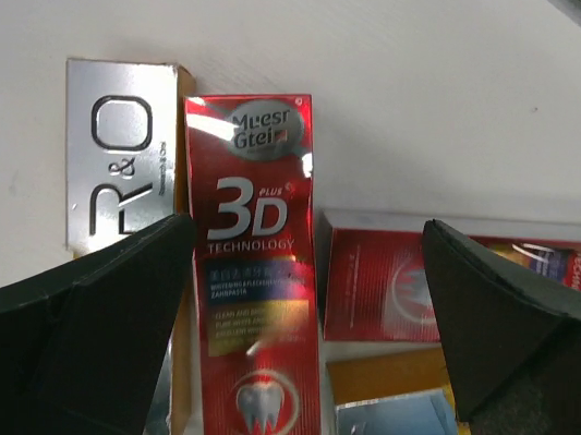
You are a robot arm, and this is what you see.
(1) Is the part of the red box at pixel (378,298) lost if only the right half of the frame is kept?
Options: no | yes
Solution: no
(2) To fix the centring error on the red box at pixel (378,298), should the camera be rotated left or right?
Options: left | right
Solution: right
